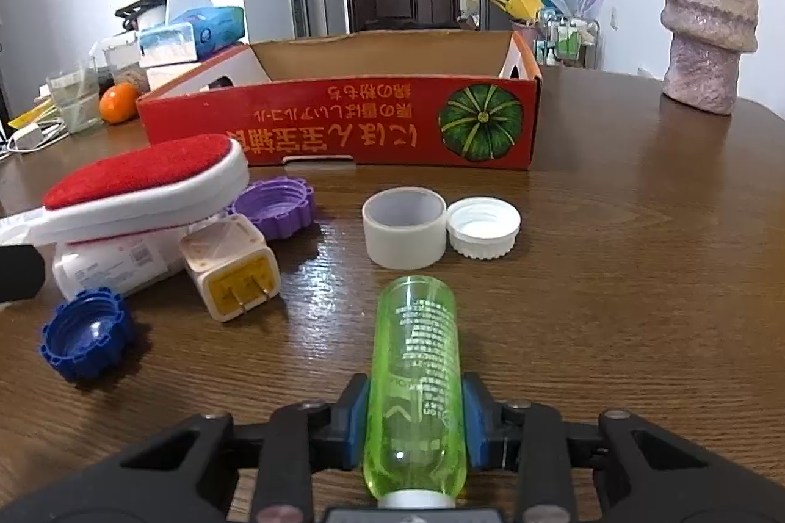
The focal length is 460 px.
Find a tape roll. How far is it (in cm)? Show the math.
Position in the image: (408, 209)
Endpoints: (364, 228), (446, 228)
Span in pixels = 446 - 364 = 82 px
Physical span ~ 4.2 cm
Distance = focal length * physical span / span in pixels = 460 * 4.2 / 82 = 23.6 cm
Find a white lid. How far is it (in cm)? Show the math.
Position in the image: (483, 226)
Endpoints: (447, 227), (519, 227)
Span in pixels = 519 - 447 = 72 px
Physical span ~ 3.9 cm
Distance = focal length * physical span / span in pixels = 460 * 3.9 / 72 = 24.9 cm
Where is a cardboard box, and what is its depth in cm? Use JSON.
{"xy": [436, 96], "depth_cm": 29.4}
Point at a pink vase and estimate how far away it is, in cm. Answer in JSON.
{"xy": [710, 14], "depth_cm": 39.1}
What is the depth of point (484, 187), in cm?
30.6
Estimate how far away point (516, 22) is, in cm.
244.0
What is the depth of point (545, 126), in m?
0.399
